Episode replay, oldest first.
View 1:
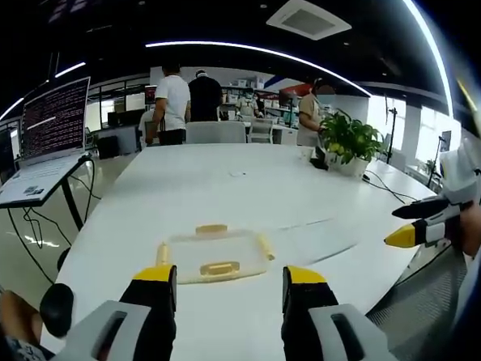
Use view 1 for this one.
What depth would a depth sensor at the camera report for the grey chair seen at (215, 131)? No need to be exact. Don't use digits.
one hundred twenty-one centimetres

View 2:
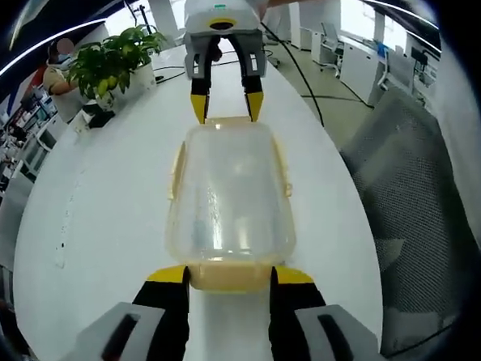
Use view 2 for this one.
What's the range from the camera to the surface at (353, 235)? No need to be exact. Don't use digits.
nineteen centimetres

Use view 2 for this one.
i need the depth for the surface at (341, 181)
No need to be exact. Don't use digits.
twenty-four centimetres

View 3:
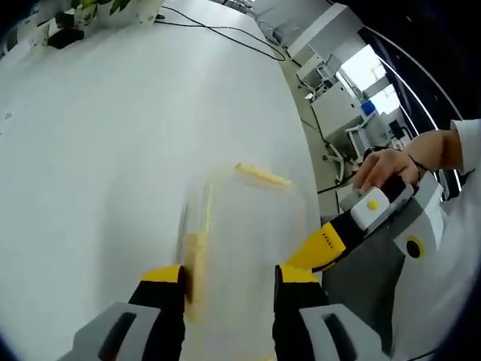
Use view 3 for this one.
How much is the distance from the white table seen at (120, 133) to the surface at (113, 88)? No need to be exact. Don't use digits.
nine centimetres

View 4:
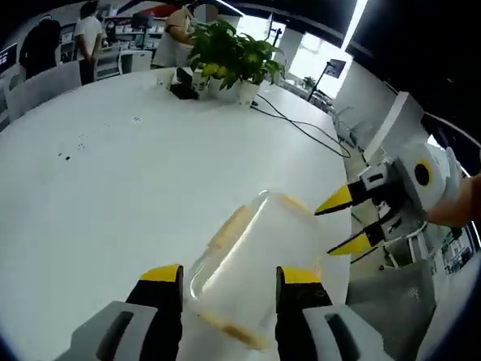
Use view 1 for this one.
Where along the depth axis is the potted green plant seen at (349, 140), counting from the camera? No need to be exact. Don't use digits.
seventy-one centimetres

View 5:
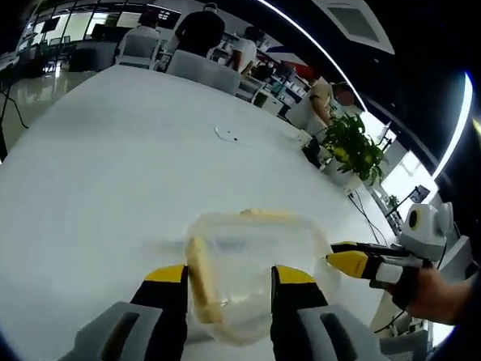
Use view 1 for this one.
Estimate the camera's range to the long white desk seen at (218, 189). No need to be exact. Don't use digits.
fifty-two centimetres

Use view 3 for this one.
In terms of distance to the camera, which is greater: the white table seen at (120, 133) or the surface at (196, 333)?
the white table seen at (120, 133)

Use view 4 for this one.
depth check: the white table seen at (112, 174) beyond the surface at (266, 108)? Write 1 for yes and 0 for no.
0

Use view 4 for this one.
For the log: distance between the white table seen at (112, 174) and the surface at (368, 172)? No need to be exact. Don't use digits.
thirty-eight centimetres

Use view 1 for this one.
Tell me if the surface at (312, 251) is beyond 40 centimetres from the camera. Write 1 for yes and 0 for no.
0

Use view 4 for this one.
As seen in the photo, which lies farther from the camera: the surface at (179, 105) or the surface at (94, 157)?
the surface at (179, 105)

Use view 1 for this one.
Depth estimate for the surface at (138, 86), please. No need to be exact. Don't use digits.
four hundred five centimetres

